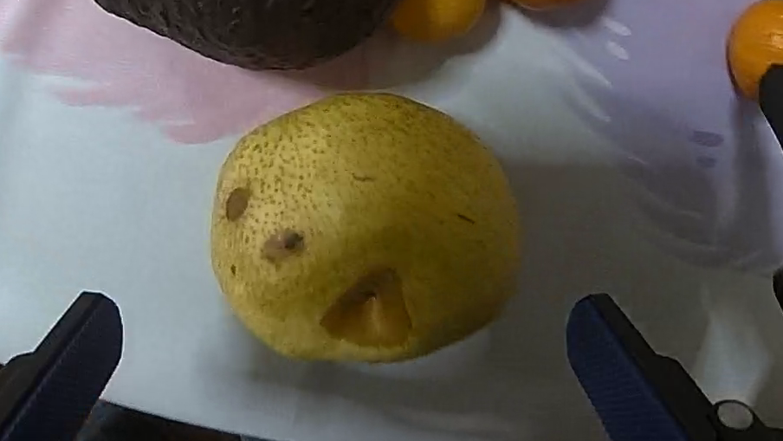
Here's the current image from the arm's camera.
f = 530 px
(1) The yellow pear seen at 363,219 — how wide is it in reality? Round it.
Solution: I'd say 7 cm.
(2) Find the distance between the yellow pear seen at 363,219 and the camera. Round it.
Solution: 10 cm or so.
